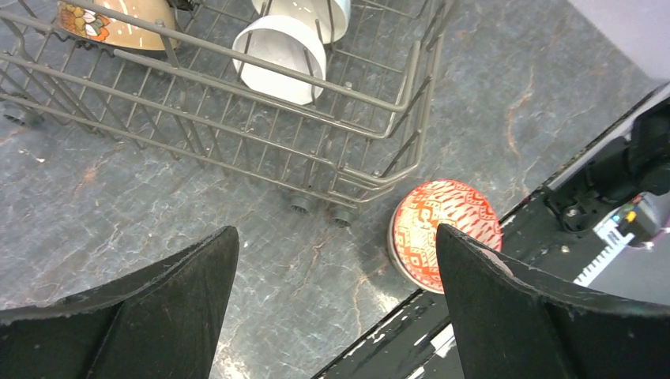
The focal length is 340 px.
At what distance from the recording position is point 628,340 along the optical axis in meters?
0.050

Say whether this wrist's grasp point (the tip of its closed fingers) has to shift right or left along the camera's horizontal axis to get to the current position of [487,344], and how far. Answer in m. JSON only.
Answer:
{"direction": "right", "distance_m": 0.044}

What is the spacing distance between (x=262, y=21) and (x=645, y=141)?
0.455 meters

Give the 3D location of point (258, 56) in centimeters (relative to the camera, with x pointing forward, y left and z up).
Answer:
(40.0, 9.6, 15.8)

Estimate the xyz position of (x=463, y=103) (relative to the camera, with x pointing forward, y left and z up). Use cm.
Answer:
(51.6, -18.6, 13.2)

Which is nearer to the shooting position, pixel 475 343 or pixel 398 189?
pixel 475 343

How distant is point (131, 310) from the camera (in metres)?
0.072

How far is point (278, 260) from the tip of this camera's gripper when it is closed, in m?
0.264

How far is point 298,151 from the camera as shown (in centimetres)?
27.5

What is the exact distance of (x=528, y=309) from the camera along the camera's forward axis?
7.6 cm

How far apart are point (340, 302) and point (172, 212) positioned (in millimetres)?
221

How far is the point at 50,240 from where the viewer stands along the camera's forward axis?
365mm

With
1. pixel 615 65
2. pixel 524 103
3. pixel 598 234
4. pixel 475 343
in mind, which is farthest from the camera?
pixel 615 65

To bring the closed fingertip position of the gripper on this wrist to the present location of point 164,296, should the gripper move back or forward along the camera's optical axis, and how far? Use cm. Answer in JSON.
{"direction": "back", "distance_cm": 6.3}

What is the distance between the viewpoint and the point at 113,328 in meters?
0.067

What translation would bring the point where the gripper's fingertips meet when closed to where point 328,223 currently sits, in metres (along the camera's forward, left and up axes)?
(0.271, 0.013, -0.021)

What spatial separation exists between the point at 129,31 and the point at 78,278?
0.263 m

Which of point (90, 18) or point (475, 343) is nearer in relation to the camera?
point (475, 343)

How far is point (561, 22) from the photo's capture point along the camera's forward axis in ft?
2.023

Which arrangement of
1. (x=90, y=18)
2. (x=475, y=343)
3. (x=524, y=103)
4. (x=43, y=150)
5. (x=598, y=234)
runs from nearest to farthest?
(x=475, y=343), (x=90, y=18), (x=43, y=150), (x=598, y=234), (x=524, y=103)

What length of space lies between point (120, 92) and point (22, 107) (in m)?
0.210

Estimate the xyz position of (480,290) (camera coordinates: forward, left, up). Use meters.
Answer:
(0.101, -0.042, -0.030)

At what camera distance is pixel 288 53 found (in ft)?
1.286

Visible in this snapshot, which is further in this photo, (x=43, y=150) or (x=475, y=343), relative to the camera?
(x=43, y=150)

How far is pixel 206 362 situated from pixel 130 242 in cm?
32.5

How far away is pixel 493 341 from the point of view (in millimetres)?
94

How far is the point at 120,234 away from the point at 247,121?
0.647ft
